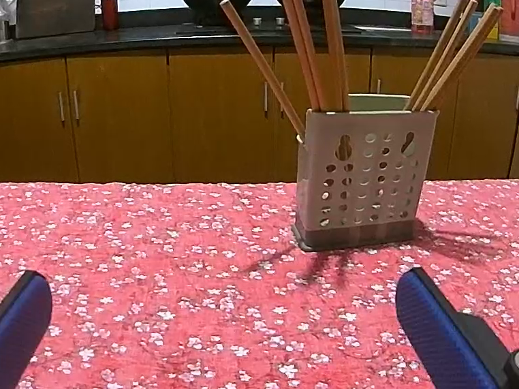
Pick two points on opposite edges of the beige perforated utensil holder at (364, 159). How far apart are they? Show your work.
True size ≈ 15.8 cm
Opposite edges: (360, 246), (370, 94)
Size in pixels = √((370 − 360)² + (246 − 94)²) = 152 px
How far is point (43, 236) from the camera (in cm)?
43.3
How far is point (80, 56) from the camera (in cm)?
143.6
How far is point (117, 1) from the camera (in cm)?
186.0
